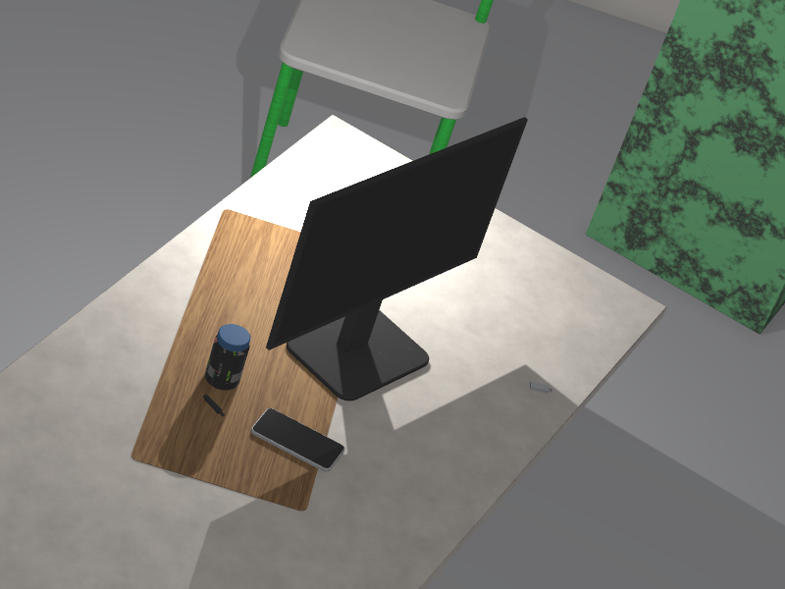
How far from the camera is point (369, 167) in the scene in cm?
441.8

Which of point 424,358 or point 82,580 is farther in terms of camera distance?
point 424,358

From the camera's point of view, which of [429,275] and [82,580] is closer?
[82,580]

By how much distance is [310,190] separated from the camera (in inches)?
169.82

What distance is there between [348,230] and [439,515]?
49.1cm

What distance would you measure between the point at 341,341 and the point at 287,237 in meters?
0.306

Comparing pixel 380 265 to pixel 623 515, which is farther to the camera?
pixel 623 515

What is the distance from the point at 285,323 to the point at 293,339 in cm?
6.3

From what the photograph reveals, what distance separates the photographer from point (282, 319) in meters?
3.714

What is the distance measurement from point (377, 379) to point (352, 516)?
1.081 ft

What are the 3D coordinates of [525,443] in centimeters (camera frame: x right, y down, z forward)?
(22.8, 25.5, 393.5)

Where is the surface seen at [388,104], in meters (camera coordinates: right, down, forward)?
(-0.011, -0.483, 5.835)

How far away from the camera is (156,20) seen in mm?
5851

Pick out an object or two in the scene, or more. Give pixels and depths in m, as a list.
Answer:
- monitor [386, 258]: 3.837 m
- jar [228, 356]: 3.780 m

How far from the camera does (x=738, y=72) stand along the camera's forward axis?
5203 mm

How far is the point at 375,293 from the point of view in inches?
153.04

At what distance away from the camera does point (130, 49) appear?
5724 mm

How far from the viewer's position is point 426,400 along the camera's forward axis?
3.952 m
